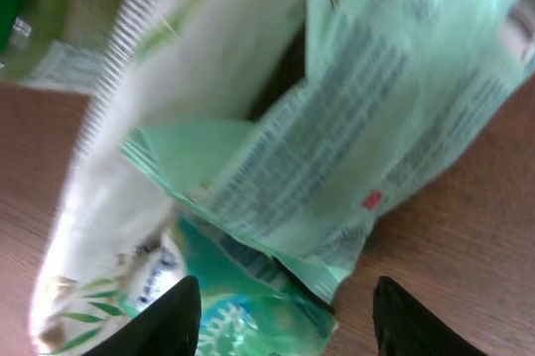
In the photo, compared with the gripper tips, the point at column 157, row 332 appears lower.
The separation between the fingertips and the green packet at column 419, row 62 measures 2.8 inches.
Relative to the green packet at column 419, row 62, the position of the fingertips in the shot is lower.
